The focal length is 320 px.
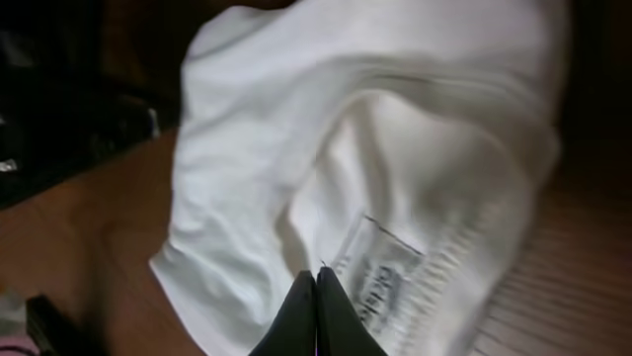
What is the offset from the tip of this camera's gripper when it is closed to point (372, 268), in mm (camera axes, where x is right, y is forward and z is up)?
(24, 33, -2)

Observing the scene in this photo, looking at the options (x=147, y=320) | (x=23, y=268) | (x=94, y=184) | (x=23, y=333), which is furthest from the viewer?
(x=23, y=268)

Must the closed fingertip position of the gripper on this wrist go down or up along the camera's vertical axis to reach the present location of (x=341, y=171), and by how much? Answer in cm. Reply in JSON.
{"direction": "up", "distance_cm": 3.7}

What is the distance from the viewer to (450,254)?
120mm

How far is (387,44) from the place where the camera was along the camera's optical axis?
0.142 meters

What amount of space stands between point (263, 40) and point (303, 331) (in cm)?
14.7

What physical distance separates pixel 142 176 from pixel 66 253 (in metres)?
0.250

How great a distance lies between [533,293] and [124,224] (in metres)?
0.354

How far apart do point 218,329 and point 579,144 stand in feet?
0.645

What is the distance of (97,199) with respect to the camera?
368 mm

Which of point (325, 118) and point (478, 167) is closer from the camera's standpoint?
point (478, 167)

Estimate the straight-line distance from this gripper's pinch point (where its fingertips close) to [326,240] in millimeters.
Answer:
50

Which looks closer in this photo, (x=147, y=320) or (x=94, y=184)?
(x=147, y=320)

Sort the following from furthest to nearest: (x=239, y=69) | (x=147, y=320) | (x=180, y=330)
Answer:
(x=147, y=320), (x=180, y=330), (x=239, y=69)

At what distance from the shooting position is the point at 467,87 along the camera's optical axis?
0.130 meters

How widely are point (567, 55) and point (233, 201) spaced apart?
16.7cm

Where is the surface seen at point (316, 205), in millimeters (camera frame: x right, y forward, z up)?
(2, 149, -13)

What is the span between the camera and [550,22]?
0.379ft

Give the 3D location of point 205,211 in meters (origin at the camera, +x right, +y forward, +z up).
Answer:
(-0.066, 0.197, -0.021)

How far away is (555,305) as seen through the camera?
0.128m

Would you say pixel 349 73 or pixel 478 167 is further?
pixel 349 73

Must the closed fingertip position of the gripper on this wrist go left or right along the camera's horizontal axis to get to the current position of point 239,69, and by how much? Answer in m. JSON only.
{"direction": "left", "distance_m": 0.041}

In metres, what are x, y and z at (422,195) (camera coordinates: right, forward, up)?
(0.043, 0.126, -0.007)

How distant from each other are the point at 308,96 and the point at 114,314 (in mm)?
370

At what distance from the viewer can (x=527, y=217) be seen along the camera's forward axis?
0.123 m

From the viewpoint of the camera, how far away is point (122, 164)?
325mm

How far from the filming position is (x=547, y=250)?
128 millimetres
